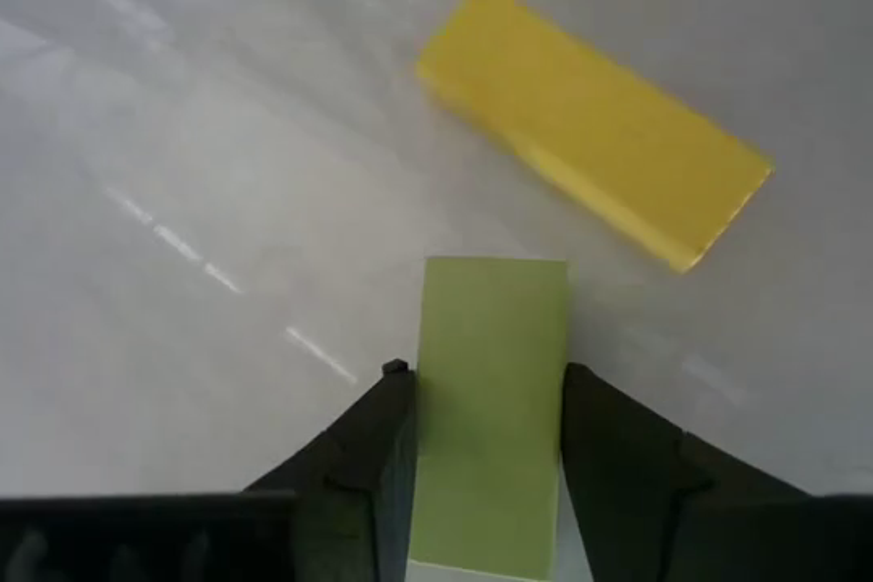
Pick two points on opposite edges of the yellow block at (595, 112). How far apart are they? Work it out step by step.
True size ≈ 2.9 cm
Endpoints: (550, 179), (625, 70)
Size in the image = √((625 - 550)² + (179 - 70)²) = 132 px
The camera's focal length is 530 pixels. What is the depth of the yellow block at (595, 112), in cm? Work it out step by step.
Distance from the camera = focal length × true size / size in the image = 530 × 2.9 / 132 = 11.6 cm
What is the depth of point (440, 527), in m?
0.102
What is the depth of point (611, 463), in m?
0.077
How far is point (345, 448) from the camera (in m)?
0.069
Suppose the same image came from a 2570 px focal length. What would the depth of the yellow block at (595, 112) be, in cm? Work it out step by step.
Distance from the camera = focal length × true size / size in the image = 2570 × 2.9 / 132 = 56.5 cm
